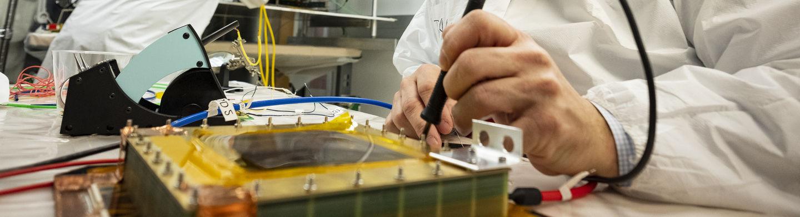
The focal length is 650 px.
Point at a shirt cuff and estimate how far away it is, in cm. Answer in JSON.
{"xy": [620, 143], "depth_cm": 52.5}
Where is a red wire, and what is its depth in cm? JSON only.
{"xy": [574, 191], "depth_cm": 50.9}
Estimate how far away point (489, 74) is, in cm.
49.3
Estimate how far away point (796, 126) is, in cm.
51.0
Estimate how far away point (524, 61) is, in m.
0.499
